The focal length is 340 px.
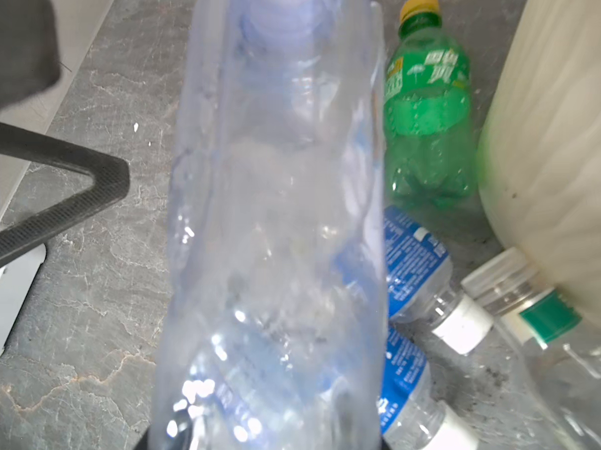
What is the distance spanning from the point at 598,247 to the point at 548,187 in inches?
1.15

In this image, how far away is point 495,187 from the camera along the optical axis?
0.746 feet

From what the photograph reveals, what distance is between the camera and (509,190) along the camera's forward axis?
0.682ft

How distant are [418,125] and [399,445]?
0.692 feet

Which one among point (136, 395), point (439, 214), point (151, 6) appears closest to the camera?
point (439, 214)

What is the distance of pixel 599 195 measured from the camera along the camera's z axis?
0.138 m

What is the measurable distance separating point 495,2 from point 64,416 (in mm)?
544

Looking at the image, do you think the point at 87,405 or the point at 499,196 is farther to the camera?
the point at 87,405

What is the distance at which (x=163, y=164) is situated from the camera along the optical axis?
357 mm

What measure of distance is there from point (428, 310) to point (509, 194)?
0.259 feet

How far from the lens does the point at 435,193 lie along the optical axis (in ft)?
0.782

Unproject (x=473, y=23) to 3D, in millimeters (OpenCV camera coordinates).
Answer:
(148, -165, 308)

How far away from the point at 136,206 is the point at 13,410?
24.6cm

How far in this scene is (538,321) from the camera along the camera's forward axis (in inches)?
8.17

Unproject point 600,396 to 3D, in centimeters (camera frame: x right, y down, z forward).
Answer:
(15.1, 8.2, 19.3)

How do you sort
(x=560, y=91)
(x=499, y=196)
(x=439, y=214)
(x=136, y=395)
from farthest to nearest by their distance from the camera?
(x=136, y=395) > (x=439, y=214) > (x=499, y=196) > (x=560, y=91)

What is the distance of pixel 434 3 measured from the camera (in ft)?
0.906

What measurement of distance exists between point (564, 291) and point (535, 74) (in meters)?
0.130

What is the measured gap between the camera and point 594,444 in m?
0.192

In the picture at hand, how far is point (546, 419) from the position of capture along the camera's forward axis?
0.774 ft

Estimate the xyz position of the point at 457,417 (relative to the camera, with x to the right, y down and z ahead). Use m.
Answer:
(0.090, 0.106, 0.211)

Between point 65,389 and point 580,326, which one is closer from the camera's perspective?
point 580,326
